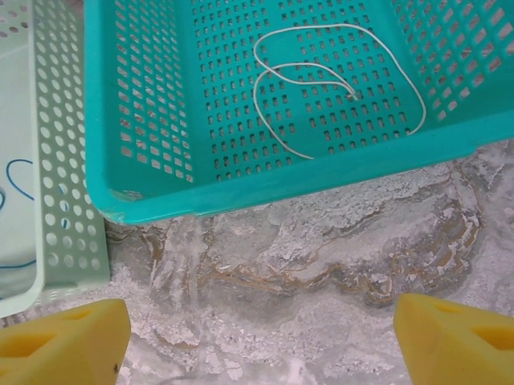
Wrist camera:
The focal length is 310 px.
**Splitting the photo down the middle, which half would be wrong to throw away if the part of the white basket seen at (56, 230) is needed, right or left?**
left

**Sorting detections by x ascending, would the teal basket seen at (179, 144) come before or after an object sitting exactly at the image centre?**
before

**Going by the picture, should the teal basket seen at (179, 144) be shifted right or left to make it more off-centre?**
left

